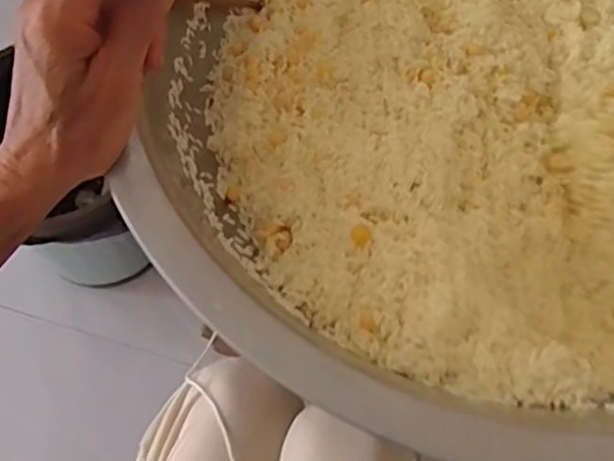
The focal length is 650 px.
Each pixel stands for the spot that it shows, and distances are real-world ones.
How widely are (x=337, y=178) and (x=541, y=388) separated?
13.7 cm

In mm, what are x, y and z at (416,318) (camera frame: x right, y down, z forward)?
(48, 38, 300)

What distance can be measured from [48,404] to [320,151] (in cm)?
60.9

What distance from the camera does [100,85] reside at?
256 millimetres

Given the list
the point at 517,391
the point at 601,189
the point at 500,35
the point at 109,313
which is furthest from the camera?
the point at 109,313

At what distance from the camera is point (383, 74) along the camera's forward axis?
1.253ft

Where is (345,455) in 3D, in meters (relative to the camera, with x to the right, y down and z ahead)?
(0.020, 0.126, 0.383)

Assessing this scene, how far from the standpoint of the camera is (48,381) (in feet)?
2.624

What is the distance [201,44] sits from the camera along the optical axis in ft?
1.292

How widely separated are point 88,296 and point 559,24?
0.629m

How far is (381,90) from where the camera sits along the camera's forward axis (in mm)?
379

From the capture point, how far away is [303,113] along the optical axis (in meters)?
0.367

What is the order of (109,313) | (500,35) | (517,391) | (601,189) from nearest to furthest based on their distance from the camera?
(517,391) → (601,189) → (500,35) → (109,313)

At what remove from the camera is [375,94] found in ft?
1.246

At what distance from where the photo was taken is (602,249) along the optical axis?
1.188 ft

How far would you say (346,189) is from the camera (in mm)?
342

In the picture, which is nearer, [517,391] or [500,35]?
[517,391]

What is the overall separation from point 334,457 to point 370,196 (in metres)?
0.154

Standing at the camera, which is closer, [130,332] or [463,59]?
[463,59]

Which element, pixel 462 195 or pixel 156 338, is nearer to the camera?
pixel 462 195

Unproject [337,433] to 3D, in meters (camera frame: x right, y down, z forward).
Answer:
(0.016, 0.115, 0.388)

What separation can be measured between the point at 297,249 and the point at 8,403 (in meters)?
0.595

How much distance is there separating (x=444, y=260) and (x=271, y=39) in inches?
6.91
